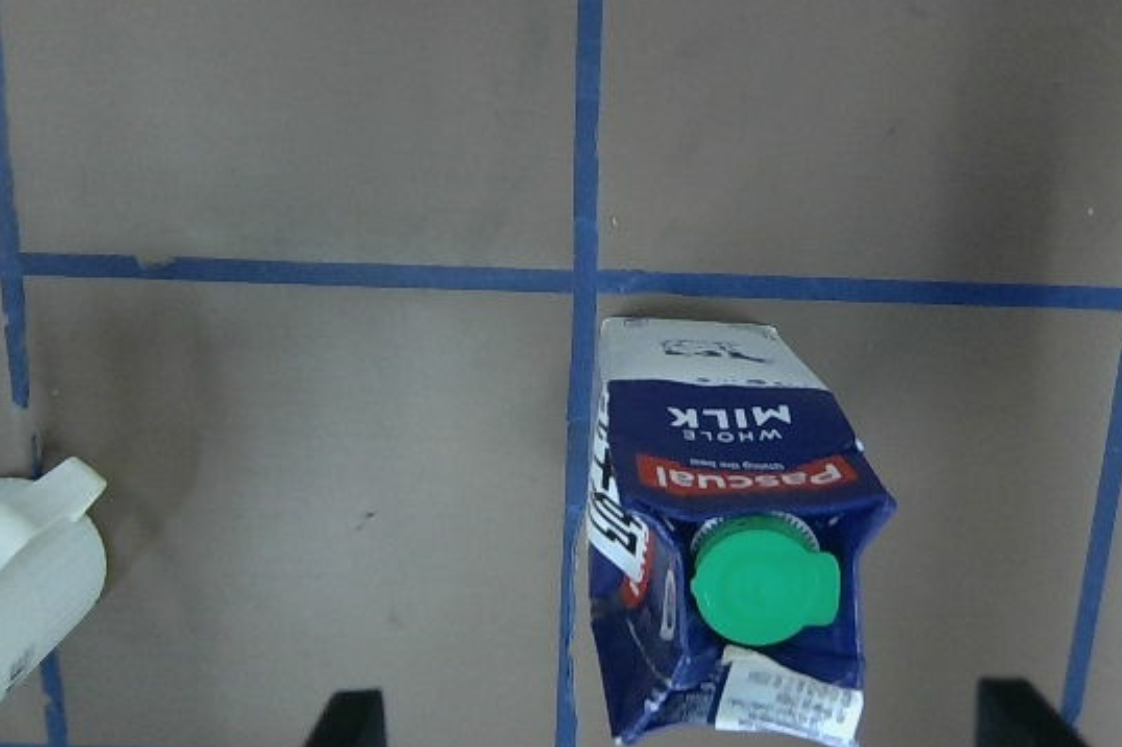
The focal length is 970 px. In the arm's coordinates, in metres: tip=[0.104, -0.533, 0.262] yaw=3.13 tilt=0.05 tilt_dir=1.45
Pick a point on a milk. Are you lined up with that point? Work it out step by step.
Milk: at (735, 543)
Where the gripper would land: (653, 539)
Gap right in the image ≈ 0.020 m
Gap up in the image ≈ 0.000 m
Image right, in the arm's axes = (cos(yaw), sin(yaw)) = (cos(3.13), sin(3.13)) = (-1.000, 0.012)
Image up, in the arm's axes = (-sin(yaw), cos(yaw)) = (-0.012, -1.000)
Move = gap right × image right + gap up × image up = 0.020 × (-1.000, 0.012) + 0.000 × (-0.012, -1.000) = (-0.020, 0.000) m
New position = tip + move = (0.104, -0.533) + (-0.020, 0.000) = (0.084, -0.533) m
Length of the move = √((-0.020)² + 0.000²) = 0.02000 m
Lined up (within 0.02 m)? 0.02000 ≥ 0.02, so no
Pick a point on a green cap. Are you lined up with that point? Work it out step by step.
Green cap: at (764, 589)
Where the gripper would land: (653, 539)
Gap right in the image ≈ 0.027 m
Gap up in the image ≈ -0.012 m
Image right, in the arm's axes = (cos(yaw), sin(yaw)) = (cos(3.13), sin(3.13)) = (-1.000, 0.012)
Image up, in the arm's axes = (-sin(yaw), cos(yaw)) = (-0.012, -1.000)
Move = gap right × image right + gap up × image up = 0.027 × (-1.000, 0.012) + (-0.012) × (-0.012, -1.000) = (-0.027, 0.012) m
New position = tip + move = (0.104, -0.533) + (-0.027, 0.012) = (0.077, -0.521) m
Length of the move = √((-0.027)² + 0.012²) = 0.030 m
Lined up (within 0.02 m)? 0.030 ≥ 0.02, so no
